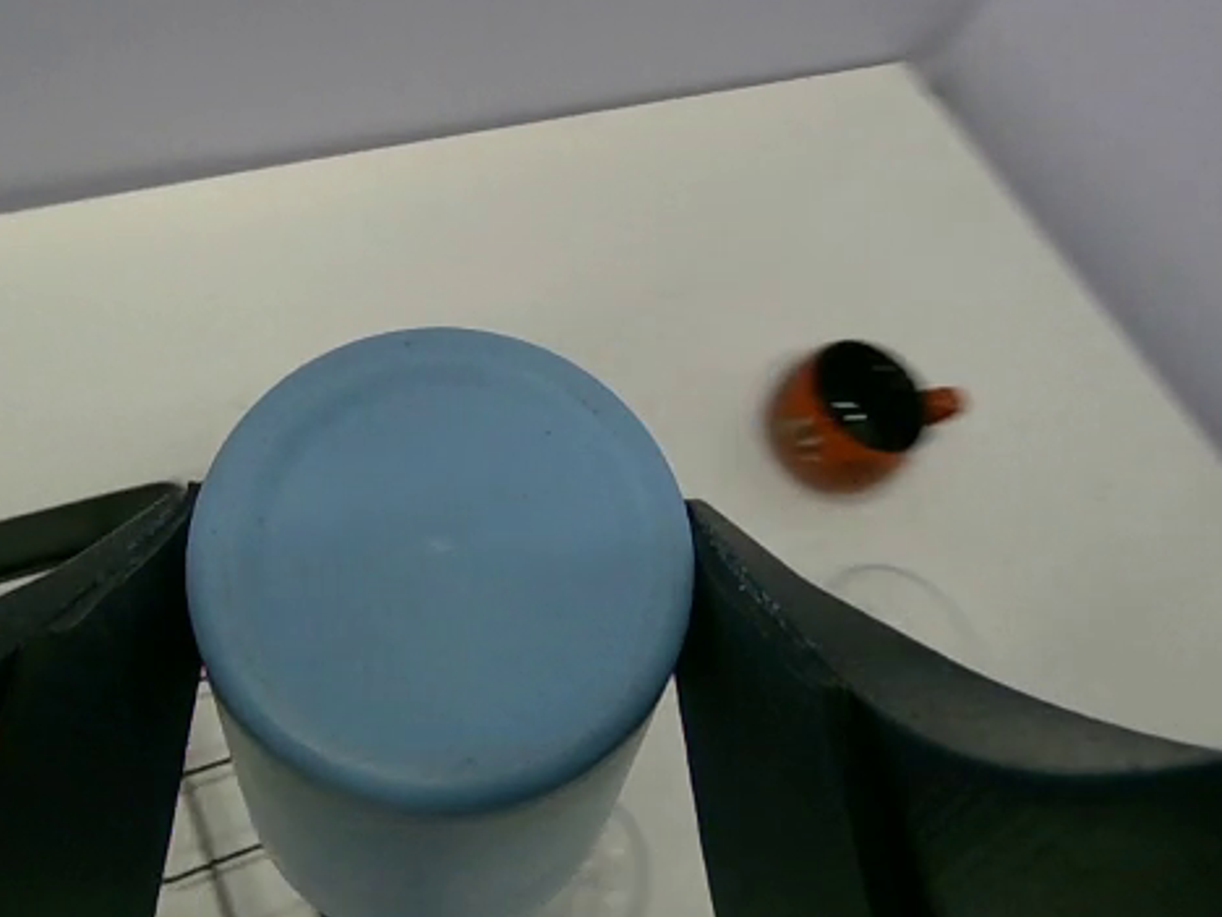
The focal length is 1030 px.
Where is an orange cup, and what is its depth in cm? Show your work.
Location: (857, 382)
Edge pixels: (788, 468), (904, 366)
Apparent size = sqrt((904 - 788)**2 + (468 - 366)**2) = 154 px
Real size ~ 9.0 cm
Distance = focal length * real size / apparent size = 1030 * 9.0 / 154 = 60.2 cm
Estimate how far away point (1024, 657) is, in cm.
57.3
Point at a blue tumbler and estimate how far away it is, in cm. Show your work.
Location: (439, 552)
Edge pixels: (218, 699), (690, 557)
Apparent size = sqrt((690 - 218)**2 + (699 - 557)**2) = 493 px
Real size ~ 5.6 cm
Distance = focal length * real size / apparent size = 1030 * 5.6 / 493 = 11.7 cm
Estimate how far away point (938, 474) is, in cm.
62.4
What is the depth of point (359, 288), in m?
0.576
